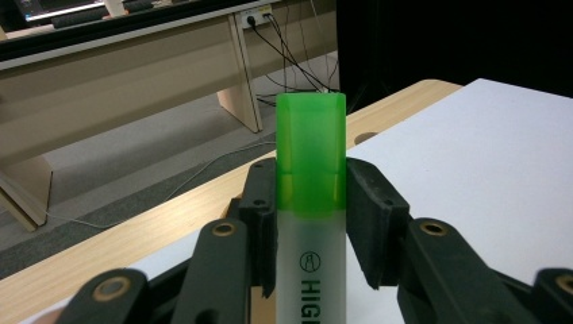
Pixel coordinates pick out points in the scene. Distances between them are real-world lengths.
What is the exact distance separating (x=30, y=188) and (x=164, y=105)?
765mm

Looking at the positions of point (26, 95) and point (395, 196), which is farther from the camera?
point (26, 95)

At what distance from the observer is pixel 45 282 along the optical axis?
31.5 cm

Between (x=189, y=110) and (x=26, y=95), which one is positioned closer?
(x=26, y=95)

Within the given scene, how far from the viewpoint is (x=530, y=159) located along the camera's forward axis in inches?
13.42

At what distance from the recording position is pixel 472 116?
418mm

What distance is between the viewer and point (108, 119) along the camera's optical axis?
53.25 inches

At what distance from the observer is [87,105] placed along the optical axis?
1.29 meters

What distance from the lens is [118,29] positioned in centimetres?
81.4

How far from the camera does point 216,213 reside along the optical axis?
1.187ft

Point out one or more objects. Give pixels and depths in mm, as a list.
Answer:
- highlighter [311, 196]: 92 mm

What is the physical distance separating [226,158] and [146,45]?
678 millimetres

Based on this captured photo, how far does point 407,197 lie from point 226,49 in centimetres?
136.2

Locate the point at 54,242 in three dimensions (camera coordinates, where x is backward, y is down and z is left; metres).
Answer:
(-1.315, 0.362, 1.049)

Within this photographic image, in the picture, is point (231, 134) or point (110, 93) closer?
point (110, 93)

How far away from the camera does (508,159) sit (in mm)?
346

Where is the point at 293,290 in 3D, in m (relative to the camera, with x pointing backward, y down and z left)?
(-0.094, 0.041, -0.002)

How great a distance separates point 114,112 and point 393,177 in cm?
138.7
